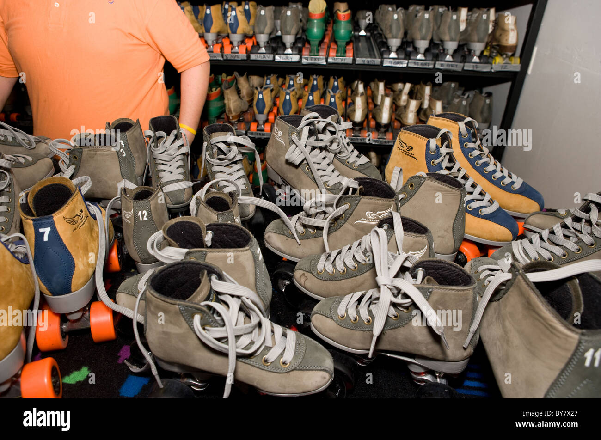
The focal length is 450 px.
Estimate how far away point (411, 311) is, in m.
0.59
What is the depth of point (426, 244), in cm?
65.5
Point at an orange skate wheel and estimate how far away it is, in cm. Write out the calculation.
Location: (50, 331)
Edge pixels: (44, 304), (53, 349)
Size in pixels = √((53 - 44)² + (349 - 304)²) = 46 px
Real size ≈ 6.5 cm
Distance from the camera = focal length · real size / size in pixels = 450 · 6.5 / 46 = 63.6 cm
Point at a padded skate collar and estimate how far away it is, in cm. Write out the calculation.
Location: (182, 279)
Edge pixels: (150, 285), (220, 272)
Size in pixels = √((220 - 150)² + (285 - 272)²) = 71 px
Real size ≈ 8.9 cm
Distance from the camera = focal length · real size / size in pixels = 450 · 8.9 / 71 = 56.4 cm
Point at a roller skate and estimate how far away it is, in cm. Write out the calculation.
Location: (236, 327)
Edge pixels: (144, 293), (328, 383)
Size in pixels = √((328 - 144)² + (383 - 293)²) = 205 px
Real size ≈ 25.7 cm
Distance from the camera = focal length · real size / size in pixels = 450 · 25.7 / 205 = 56.4 cm
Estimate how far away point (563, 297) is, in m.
0.56
